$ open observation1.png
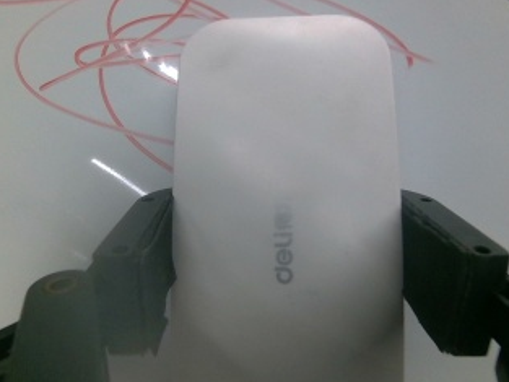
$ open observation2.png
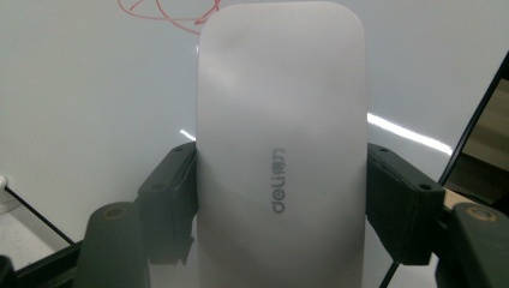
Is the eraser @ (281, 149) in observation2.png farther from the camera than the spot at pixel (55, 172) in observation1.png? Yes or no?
No
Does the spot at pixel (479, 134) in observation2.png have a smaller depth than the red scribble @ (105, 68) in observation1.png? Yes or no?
No
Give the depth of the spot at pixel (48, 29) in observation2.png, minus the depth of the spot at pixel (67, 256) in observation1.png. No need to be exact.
10 cm
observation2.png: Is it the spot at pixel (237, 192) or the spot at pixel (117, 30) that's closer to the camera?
The spot at pixel (237, 192)
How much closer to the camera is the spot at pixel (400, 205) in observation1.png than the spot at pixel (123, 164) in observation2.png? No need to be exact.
10 cm
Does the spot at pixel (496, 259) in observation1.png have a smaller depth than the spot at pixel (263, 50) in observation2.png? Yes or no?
Yes
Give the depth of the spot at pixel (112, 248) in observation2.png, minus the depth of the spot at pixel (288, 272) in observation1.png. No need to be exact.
-3 cm
